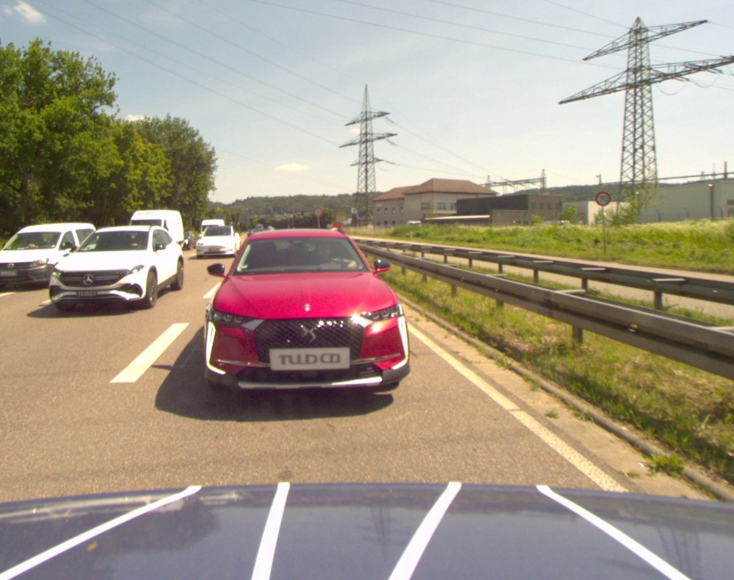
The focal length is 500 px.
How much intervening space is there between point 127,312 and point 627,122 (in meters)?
62.6

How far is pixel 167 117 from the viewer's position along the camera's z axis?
50.2m

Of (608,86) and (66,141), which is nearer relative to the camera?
(66,141)

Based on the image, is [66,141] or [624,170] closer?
[66,141]

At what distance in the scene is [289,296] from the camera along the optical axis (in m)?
4.72

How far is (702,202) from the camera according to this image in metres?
38.1

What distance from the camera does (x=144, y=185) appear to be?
3284 cm

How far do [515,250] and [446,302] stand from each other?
27.3m

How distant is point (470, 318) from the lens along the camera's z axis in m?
8.36

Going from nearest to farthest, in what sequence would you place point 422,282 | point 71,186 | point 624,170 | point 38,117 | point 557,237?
point 422,282
point 38,117
point 71,186
point 557,237
point 624,170

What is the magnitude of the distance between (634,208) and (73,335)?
124ft

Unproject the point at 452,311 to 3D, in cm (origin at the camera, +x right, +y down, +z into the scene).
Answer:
(134, 32, 911)

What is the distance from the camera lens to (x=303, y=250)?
577 cm

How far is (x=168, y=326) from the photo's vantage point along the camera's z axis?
826 cm

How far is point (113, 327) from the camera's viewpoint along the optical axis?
321 inches

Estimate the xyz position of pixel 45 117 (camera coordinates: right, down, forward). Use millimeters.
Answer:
(-14115, -7414, 19344)

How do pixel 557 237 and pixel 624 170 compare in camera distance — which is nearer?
pixel 557 237

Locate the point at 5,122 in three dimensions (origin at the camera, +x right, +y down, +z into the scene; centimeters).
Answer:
(-1540, -698, 1853)

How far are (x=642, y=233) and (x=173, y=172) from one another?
41618 mm

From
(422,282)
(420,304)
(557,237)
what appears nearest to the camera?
(420,304)

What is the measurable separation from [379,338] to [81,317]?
7.26 metres

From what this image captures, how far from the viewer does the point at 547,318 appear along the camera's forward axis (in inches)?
232

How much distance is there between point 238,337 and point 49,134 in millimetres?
20559
